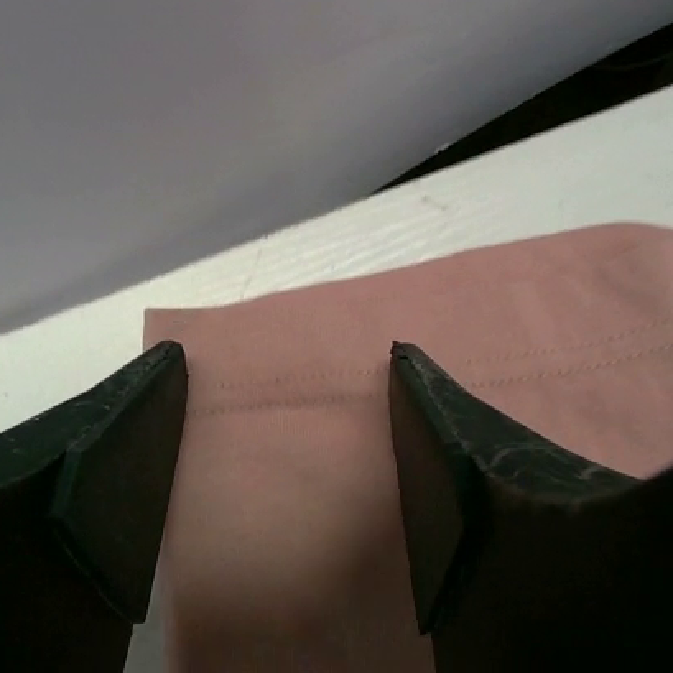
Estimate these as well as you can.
**Question:** What's the sideways correction so the jaws line up with the pink cloth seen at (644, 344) in mm? A rough figure will do.
**Answer:** right by 85mm

**Question:** What's the depth of the pink cloth in this frame in mm? A rough figure will do.
**Answer:** 153mm

